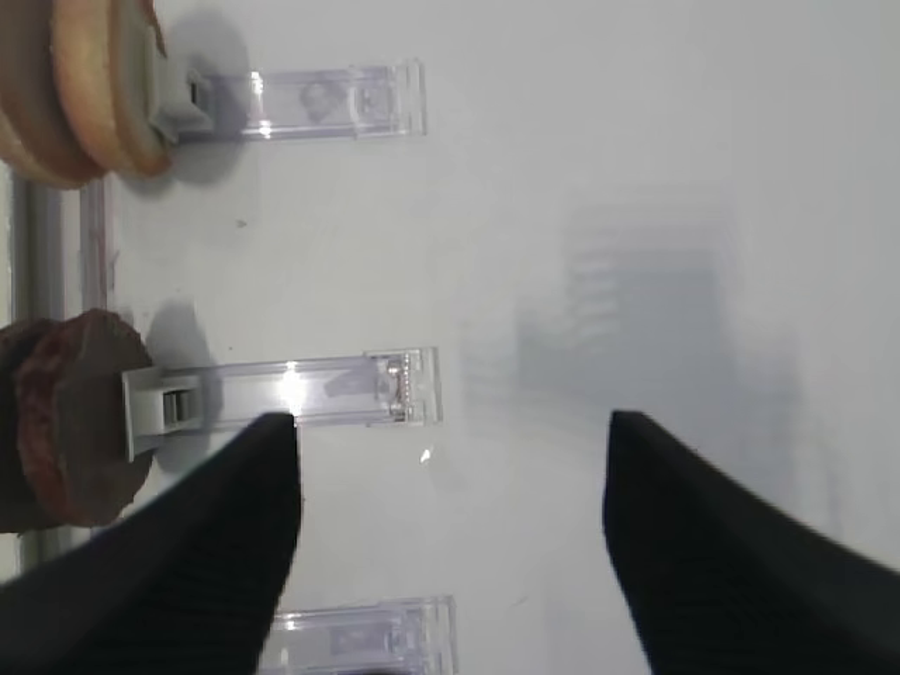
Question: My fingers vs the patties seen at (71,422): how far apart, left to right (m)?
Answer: 0.148 left

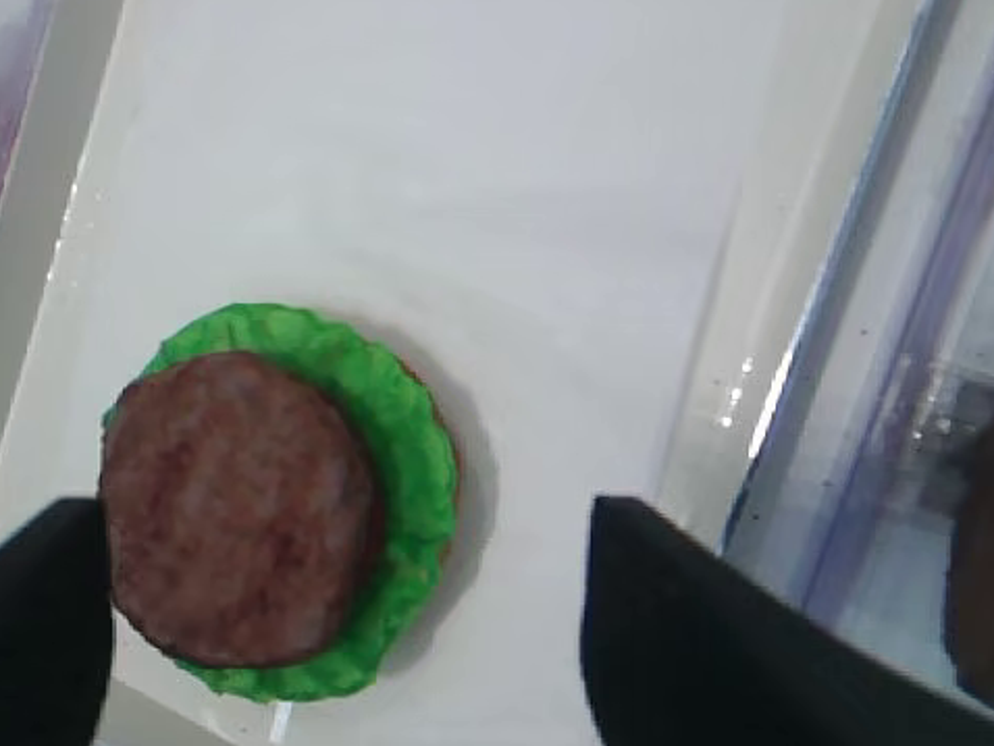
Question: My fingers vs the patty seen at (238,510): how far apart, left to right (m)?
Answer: 0.030 left

